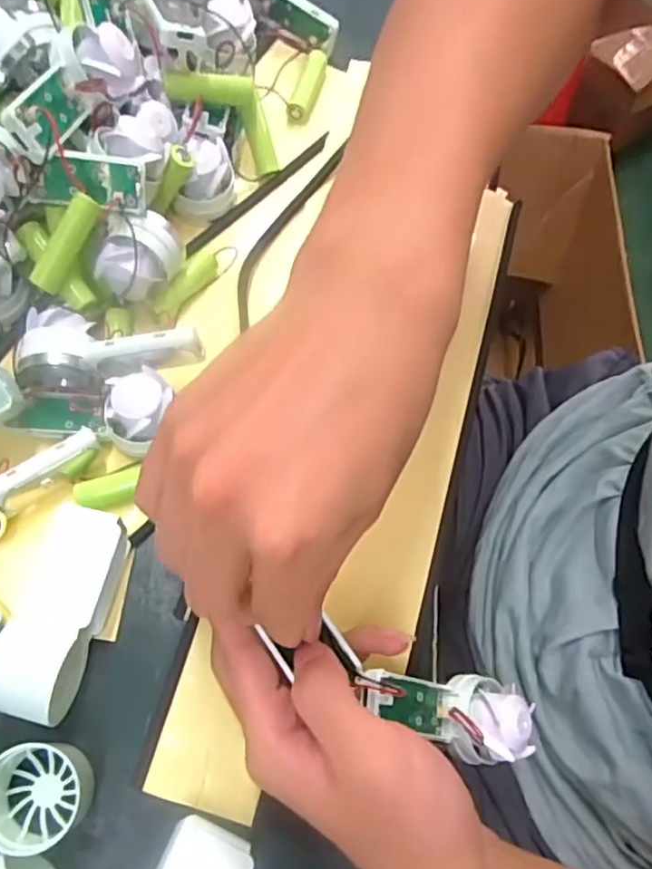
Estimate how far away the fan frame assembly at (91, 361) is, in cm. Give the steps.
Endpoints: (14, 350), (202, 349)
Actual size ≈ 9.4 cm
Size in pixels = √((202 − 14)² + (350 − 349)²) = 188 px
Focal length ≈ 630 px
Distance = focal length × actual size ÷ size in pixels = 630 × 9.4 ÷ 188 = 31.5 cm
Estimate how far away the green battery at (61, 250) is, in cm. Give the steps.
Endpoints: (90, 197), (41, 291)
Actual size ≈ 5.2 cm
Size in pixels = √((90 − 41)² + (291 − 197)²) = 106 px
Distance = focal length × actual size ÷ size in pixels = 630 × 5.2 ÷ 106 = 30.9 cm
